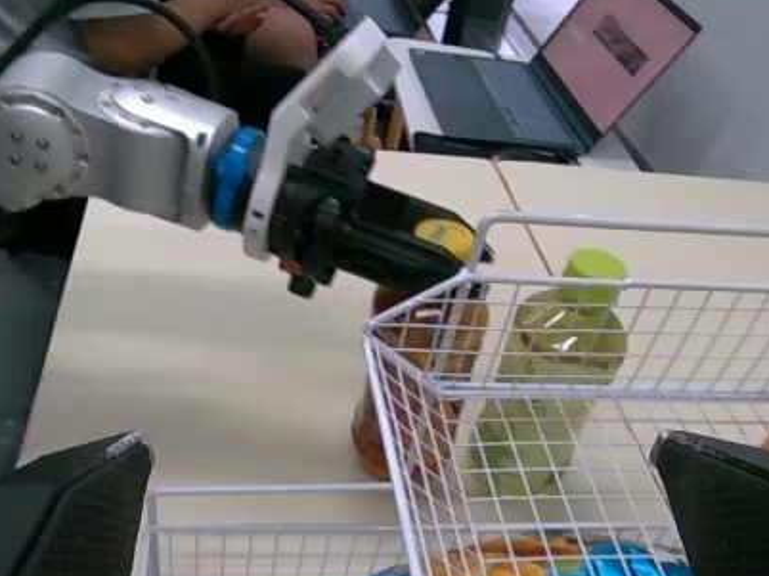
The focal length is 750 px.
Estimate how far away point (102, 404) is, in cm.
46.3
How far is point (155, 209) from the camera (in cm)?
37.7
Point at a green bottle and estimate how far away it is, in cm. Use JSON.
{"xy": [567, 339], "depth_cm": 38.2}
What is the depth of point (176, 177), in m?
0.36
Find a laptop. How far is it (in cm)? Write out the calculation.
Position in the image: (553, 104)
Edges: (440, 128), (687, 16)
Span in pixels = sqrt((687 - 440)^2 + (128 - 16)^2) = 271 px
True span: about 36.7 cm
Distance = focal length * true span / span in pixels = 750 * 36.7 / 271 = 101.6 cm
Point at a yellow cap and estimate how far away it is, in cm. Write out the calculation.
Position in the image: (448, 234)
Edges: (422, 220), (471, 248)
Span in pixels = sqrt((471 - 422)^2 + (248 - 220)^2) = 56 px
True span: about 2.8 cm
Distance = focal length * true span / span in pixels = 750 * 2.8 / 56 = 37.5 cm
